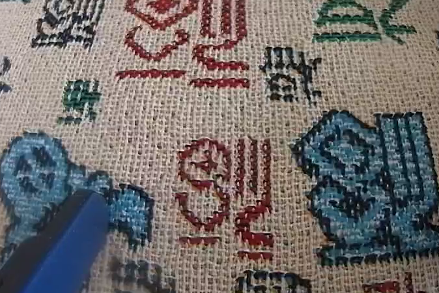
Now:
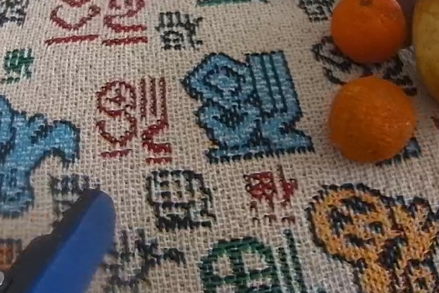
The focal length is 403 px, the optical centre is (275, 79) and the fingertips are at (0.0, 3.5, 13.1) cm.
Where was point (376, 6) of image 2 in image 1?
out of view
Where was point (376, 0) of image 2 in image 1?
out of view
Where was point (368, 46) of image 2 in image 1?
out of view
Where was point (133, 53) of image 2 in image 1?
[229, 101]
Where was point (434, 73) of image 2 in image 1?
out of view
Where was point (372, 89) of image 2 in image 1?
out of view
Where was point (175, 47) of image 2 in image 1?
[285, 97]
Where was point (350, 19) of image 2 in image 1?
out of view
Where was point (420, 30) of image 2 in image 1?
out of view
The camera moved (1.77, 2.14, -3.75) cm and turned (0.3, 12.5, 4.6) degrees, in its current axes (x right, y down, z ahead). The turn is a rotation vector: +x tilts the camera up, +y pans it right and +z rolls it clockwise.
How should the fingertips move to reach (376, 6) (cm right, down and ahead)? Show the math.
Match in image 1: out of view, so can't triangulate
Depth ≈ 16.0 cm
Right of the camera = (x − centre x) × depth / focal length = (376 − 275) × 16.0 / 403 = 4.0 cm
Down from the camera = (y − centre y) × depth / focal length = (6 − 79) × 16.0 / 403 = -2.9 cm
From the fingertips = (right, down, depth) − fingertips = (4.0, -2.9, 16.0) − (0.0, 3.5, 13.1) = (4.0, -6.4, 2.9) cm
Between the fingers? no
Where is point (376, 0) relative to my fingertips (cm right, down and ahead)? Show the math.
Match in image 1: out of view, so can't triangulate
Depth ≈ 16.2 cm
Right of the camera ≈ 4.2 cm
Down from the camera ≈ -3.3 cm
From the fingertips = (right, down, depth) − fingertips = (4.2, -3.3, 16.2) − (0.0, 3.5, 13.1) = (4.2, -6.8, 3.1) cm
Between the fingers? no
